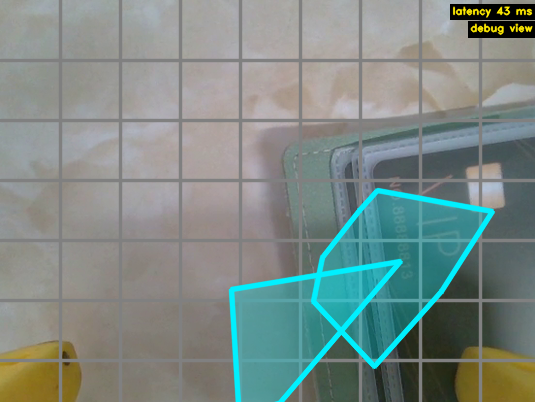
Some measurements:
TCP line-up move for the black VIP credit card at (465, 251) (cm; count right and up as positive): [+4.8, +2.6]
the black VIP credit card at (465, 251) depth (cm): 9.2
